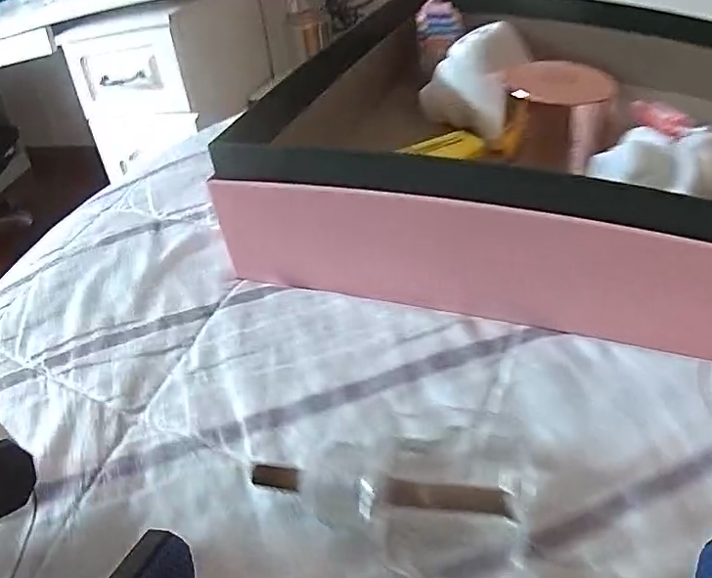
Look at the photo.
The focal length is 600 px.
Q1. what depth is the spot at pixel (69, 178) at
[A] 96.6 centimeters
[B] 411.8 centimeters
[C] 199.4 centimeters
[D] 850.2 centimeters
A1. C

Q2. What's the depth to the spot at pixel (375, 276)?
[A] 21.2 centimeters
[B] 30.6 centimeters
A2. A

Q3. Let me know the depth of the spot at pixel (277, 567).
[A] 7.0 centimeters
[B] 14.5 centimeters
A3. B

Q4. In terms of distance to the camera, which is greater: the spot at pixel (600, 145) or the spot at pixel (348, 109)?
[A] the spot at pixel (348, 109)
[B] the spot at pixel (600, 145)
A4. A

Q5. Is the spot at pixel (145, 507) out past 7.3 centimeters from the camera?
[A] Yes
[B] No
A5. A

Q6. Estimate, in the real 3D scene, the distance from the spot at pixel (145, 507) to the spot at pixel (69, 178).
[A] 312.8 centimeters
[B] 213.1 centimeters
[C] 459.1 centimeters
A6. B

